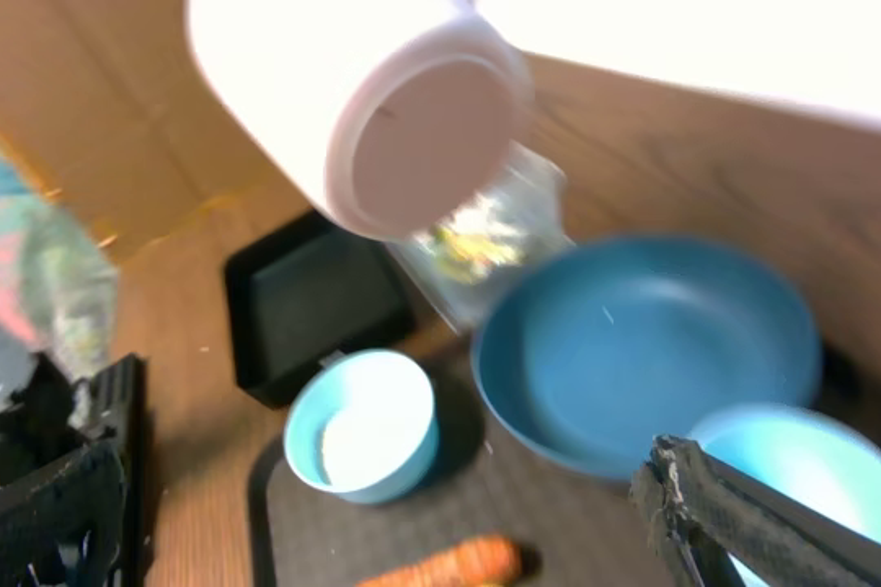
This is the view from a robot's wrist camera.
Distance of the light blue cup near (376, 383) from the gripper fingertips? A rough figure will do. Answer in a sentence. The distance from the fingertips to the light blue cup near (376, 383) is 35 centimetres.
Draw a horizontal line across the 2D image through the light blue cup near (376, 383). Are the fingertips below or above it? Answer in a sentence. The fingertips appear below the light blue cup near (376, 383) in the 2D image.
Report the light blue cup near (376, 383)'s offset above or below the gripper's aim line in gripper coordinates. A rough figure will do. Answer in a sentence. For the arm to point straight at the light blue cup near (376, 383), its up/down shift in the gripper frame is 18 centimetres down.
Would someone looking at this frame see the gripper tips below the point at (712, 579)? No.
